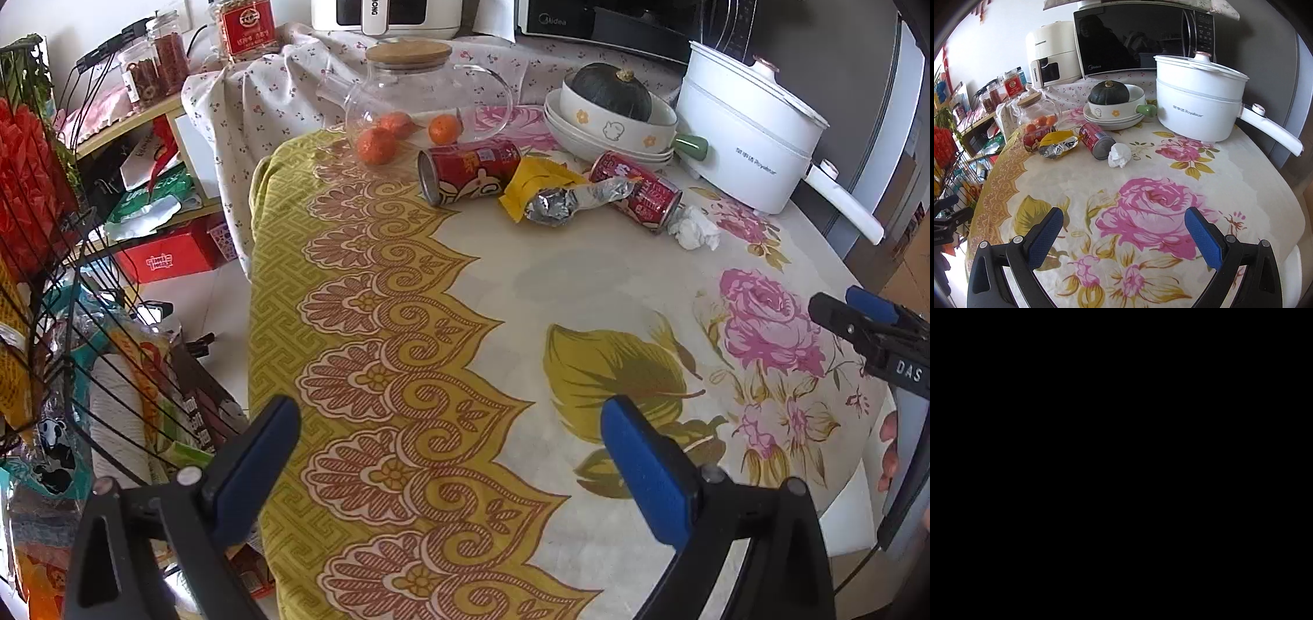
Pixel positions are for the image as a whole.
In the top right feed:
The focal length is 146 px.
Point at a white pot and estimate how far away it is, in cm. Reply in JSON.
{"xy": [1197, 101], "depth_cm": 23.2}
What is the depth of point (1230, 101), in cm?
20.9
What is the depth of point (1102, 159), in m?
0.290
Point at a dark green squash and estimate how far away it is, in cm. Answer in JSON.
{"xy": [1109, 94], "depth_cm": 30.8}
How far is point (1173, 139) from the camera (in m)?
0.317
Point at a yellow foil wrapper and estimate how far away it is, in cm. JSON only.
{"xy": [1058, 146], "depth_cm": 28.7}
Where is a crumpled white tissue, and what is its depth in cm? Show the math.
Position in the image: (1119, 155)
Endpoints: (1108, 155), (1131, 156)
Apparent size = √((1131 - 1108)² + (156 - 155)²) = 23 px
Physical size ≈ 4.1 cm
Distance = focal length · physical size / apparent size = 146 · 4.1 / 23 = 26.0 cm
